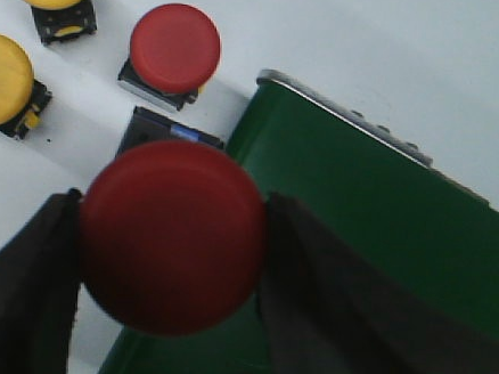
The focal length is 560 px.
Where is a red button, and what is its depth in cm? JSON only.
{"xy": [174, 39], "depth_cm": 23.0}
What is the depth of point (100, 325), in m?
0.283
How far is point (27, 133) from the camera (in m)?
0.290
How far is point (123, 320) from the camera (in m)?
0.113
